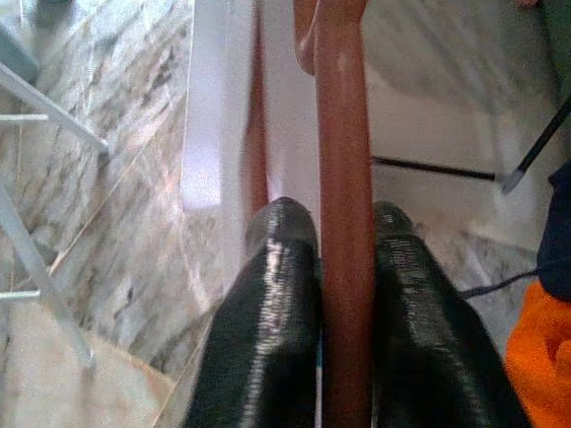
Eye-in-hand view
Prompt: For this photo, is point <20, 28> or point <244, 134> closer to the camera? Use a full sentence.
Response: Between point <20, 28> and point <244, 134>, the one closer to the camera is point <244, 134>.

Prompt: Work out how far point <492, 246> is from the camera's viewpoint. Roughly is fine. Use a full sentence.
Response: From where the picture was taken, point <492, 246> is about 0.81 meters away.

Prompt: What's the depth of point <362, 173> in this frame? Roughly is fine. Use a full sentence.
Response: The range from the camera to point <362, 173> is 0.06 meters.

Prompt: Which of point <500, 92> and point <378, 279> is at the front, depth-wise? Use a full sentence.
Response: Of point <500, 92> and point <378, 279>, the one in front from the camera's view is point <378, 279>.

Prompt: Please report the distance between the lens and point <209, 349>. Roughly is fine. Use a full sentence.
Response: From the lens, point <209, 349> is about 0.06 meters away.

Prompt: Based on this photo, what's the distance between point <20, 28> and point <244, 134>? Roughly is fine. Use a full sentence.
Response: Taking depth into account, point <20, 28> and point <244, 134> are 1.04 meters apart.

